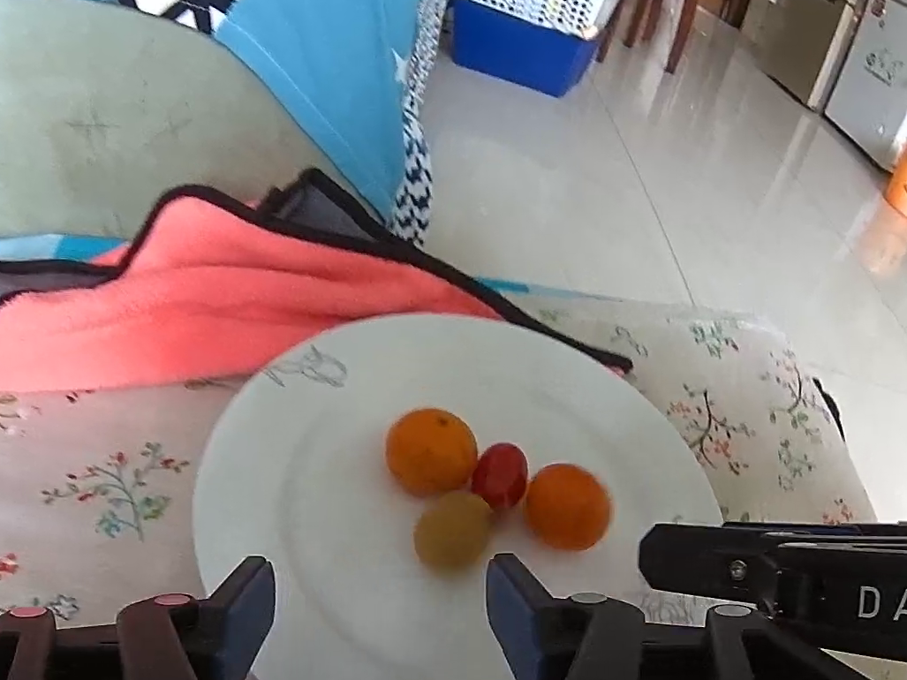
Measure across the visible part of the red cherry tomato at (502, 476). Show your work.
Actual span ≈ 2.0 cm
Edges: (475, 467), (527, 485)
Span in the image = √((527 − 475)² + (485 − 467)²) = 55 px
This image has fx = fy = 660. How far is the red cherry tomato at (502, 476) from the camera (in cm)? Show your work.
Depth = focal length × actual span / span in the image = 660 × 2.0 / 55 = 24.0 cm
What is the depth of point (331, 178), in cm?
33.3
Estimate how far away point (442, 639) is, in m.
0.209
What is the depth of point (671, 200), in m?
1.223
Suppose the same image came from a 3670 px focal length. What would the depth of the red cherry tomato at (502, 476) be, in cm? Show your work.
Depth = focal length × actual span / span in the image = 3670 × 2.0 / 55 = 133.5 cm
